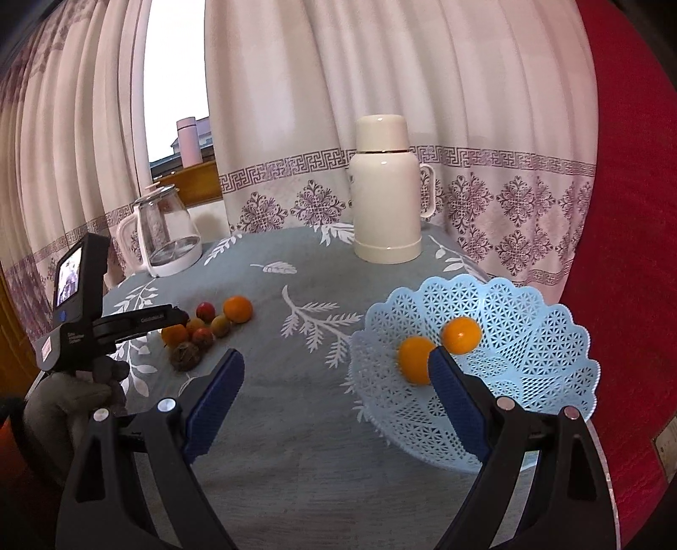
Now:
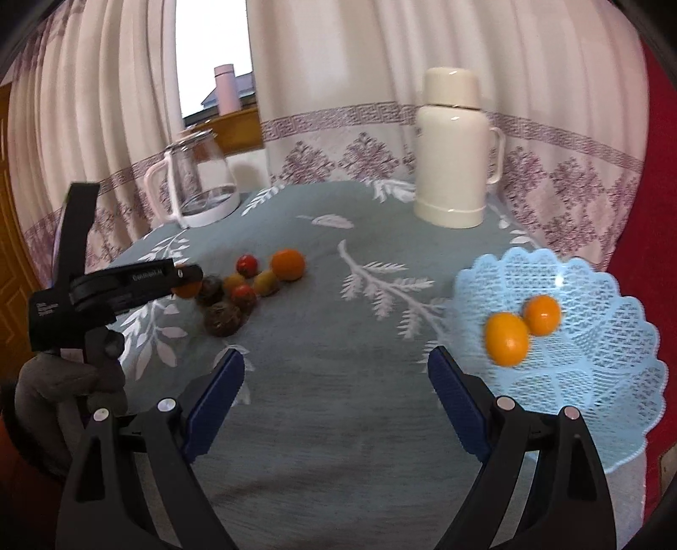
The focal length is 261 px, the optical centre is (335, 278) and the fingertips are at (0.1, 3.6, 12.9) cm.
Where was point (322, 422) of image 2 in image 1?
[259, 435]
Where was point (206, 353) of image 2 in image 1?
[172, 384]
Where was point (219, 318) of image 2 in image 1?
[182, 356]
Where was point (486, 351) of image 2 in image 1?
[403, 372]
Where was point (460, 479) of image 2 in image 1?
[376, 480]
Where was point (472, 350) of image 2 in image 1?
[390, 372]
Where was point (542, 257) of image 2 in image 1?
[461, 281]
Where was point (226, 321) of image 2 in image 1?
[188, 358]
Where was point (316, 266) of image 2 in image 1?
[262, 310]
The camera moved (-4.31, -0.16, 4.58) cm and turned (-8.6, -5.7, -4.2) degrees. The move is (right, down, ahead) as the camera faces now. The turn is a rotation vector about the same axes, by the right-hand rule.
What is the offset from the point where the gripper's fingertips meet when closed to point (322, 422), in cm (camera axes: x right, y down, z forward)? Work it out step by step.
In image 1: (259, 435)
Lens distortion: too large to triangulate
Depth ≈ 16.1 cm
Right of the camera ≈ -0.9 cm
Down from the camera ≈ 10.0 cm
Offset = (right, down, depth) - fingertips = (-0.9, 10.0, 16.1) - (0.1, 3.6, 12.9) = (-1.0, 6.4, 3.2) cm
Between the fingers? no
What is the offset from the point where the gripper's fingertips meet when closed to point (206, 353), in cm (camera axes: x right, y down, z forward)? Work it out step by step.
In image 1: (172, 384)
Lens distortion: too large to triangulate
Depth ≈ 21.9 cm
Right of the camera ≈ -12.3 cm
Down from the camera ≈ 7.1 cm
Offset = (right, down, depth) - fingertips = (-12.3, 7.1, 21.9) - (0.1, 3.6, 12.9) = (-12.4, 3.5, 9.0) cm
Between the fingers? no
